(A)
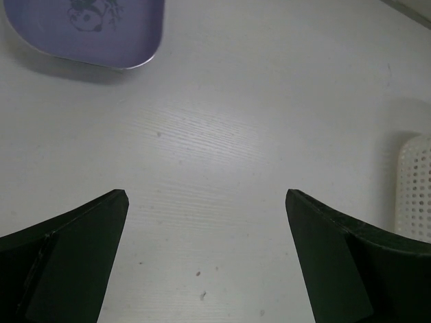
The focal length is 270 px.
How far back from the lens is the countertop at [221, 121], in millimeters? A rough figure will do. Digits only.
343

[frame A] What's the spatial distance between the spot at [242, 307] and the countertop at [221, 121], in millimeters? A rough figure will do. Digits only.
238

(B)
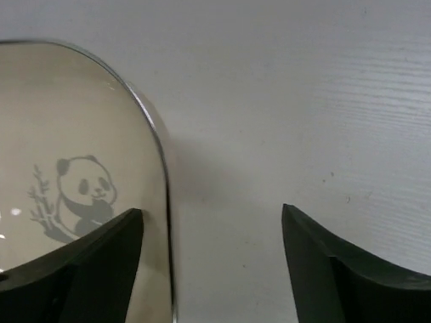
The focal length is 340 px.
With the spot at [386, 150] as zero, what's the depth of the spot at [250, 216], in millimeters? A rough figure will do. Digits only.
34

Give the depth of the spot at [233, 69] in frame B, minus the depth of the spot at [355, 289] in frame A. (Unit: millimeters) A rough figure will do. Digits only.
161

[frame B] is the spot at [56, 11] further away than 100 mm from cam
yes

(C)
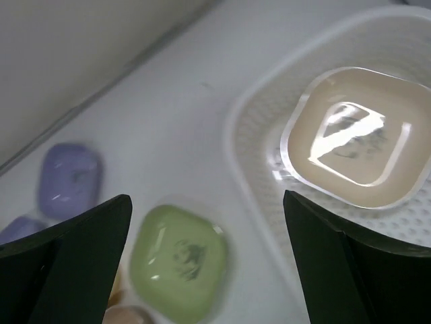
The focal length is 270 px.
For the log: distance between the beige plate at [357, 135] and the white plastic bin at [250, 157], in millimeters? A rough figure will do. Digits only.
128

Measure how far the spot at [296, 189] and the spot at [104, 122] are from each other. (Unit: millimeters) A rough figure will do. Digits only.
369

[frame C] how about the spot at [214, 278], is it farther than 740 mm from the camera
no

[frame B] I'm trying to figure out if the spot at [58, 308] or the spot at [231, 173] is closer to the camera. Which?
spot at [58, 308]

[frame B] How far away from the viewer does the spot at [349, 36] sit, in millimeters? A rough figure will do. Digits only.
209

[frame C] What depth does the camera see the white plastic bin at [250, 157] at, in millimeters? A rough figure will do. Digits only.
325

